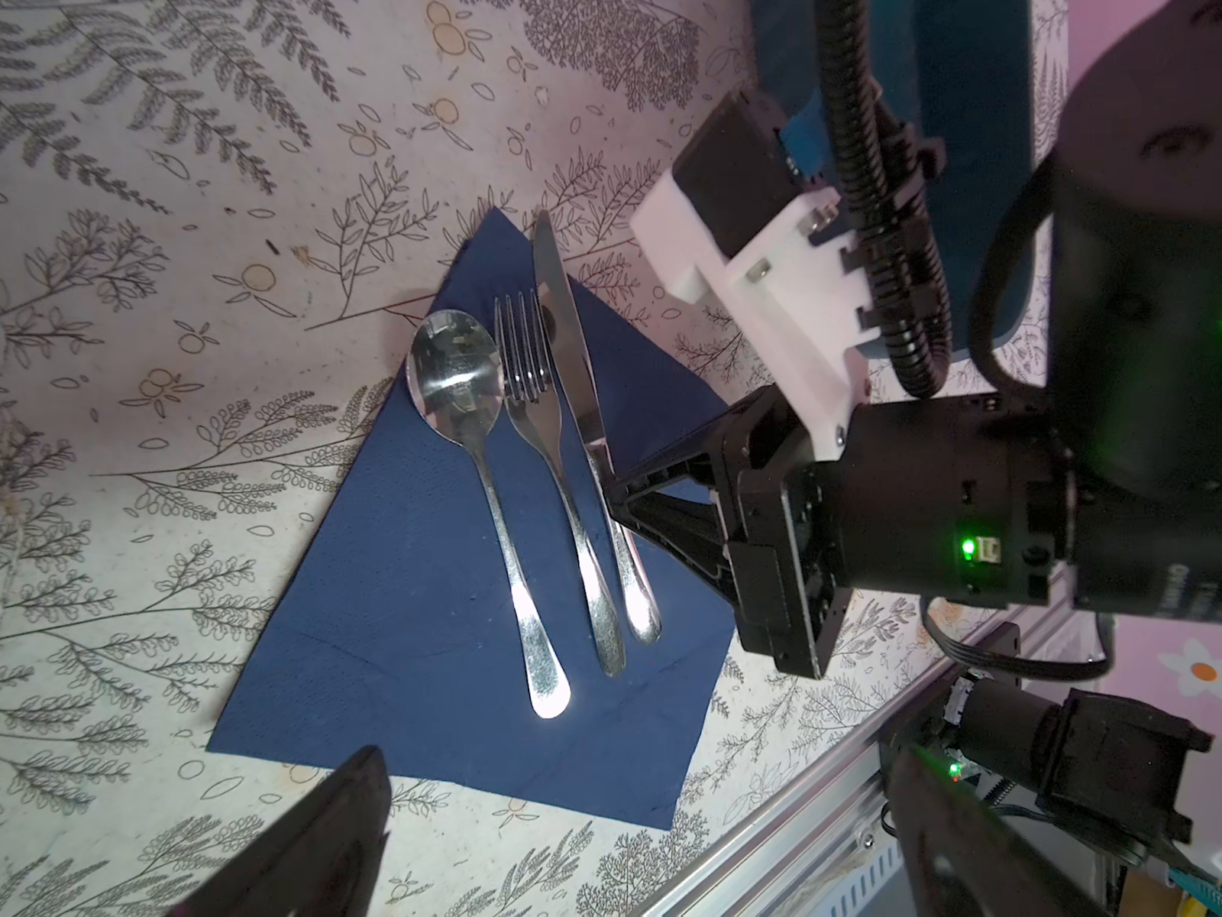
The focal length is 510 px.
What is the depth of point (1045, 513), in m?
0.124
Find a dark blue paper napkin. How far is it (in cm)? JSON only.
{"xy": [386, 657], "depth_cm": 19.3}
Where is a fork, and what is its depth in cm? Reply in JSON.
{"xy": [535, 409], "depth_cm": 21.6}
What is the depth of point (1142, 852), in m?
0.313
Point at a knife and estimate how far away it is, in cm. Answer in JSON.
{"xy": [570, 348], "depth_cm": 22.1}
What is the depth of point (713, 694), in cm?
28.8
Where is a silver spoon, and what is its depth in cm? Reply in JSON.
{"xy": [453, 364], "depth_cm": 18.7}
